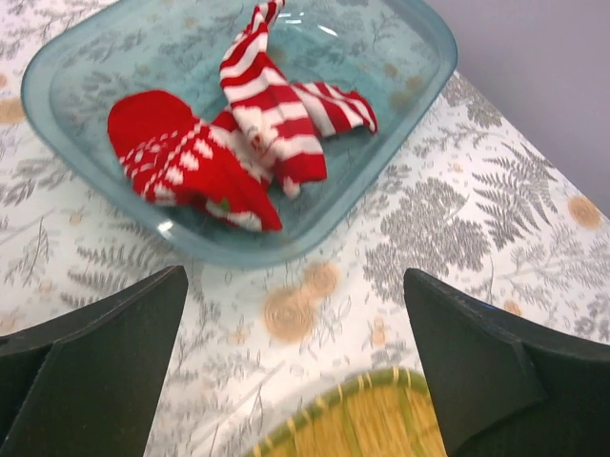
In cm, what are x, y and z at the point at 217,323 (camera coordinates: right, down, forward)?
(-6.2, 7.1, 28.9)

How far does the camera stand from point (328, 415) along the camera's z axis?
9.95 inches

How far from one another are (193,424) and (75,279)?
0.455 feet

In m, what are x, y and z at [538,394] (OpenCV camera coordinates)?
(0.042, 0.028, 0.064)

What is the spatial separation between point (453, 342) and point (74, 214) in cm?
30.2

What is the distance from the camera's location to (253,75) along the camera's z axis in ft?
1.023

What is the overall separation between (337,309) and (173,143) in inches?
7.19

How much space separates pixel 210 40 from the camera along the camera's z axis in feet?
1.343

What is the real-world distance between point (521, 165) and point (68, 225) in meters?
0.469

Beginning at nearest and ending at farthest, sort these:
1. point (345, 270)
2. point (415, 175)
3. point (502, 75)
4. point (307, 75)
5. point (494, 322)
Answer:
point (494, 322) < point (345, 270) < point (415, 175) < point (307, 75) < point (502, 75)

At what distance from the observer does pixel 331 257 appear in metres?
0.332

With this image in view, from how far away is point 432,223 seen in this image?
370 millimetres

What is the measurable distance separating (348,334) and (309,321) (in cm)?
3.4

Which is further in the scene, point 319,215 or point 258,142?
point 258,142

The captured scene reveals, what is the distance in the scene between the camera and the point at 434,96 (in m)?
0.328

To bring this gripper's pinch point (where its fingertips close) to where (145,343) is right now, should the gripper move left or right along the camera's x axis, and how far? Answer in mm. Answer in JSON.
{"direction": "left", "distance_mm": 44}

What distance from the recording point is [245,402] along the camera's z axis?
0.271 meters

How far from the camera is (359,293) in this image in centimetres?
32.4

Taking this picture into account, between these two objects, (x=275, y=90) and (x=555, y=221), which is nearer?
(x=275, y=90)

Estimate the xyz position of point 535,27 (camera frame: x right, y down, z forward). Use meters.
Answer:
(0.271, -0.233, 0.420)

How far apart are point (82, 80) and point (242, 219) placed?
0.229 m

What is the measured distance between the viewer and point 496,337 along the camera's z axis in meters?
0.078

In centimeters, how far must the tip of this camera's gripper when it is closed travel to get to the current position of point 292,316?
16.2

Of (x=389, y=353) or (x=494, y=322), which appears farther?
(x=389, y=353)

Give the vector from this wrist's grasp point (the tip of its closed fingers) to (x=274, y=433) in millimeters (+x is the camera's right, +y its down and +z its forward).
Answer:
(-13, 109, 85)

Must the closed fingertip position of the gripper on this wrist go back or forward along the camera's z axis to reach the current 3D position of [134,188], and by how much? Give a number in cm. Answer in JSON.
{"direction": "forward", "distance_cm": 9.6}

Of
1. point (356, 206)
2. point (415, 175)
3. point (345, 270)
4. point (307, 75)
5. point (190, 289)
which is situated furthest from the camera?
point (307, 75)
